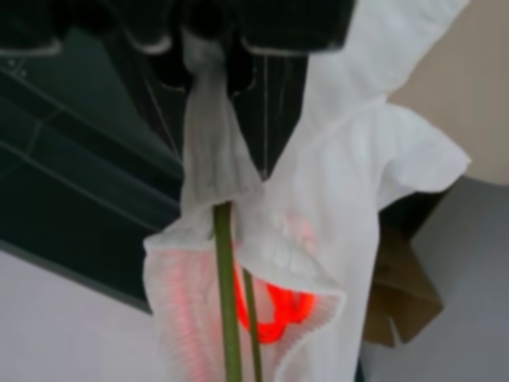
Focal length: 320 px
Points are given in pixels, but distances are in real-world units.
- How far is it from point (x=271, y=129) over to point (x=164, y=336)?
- about 0.073 metres
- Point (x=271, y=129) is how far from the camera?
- about 0.067 metres
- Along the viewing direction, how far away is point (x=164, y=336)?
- about 0.097 metres
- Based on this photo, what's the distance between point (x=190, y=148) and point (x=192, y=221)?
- about 0.016 metres
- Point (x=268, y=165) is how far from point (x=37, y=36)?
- about 0.048 metres
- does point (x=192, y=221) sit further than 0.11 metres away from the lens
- no
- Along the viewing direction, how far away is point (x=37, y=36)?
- about 0.048 metres
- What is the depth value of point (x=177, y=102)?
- about 0.063 metres
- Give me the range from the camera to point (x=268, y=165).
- about 0.074 metres
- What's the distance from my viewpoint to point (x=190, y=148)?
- about 0.066 metres
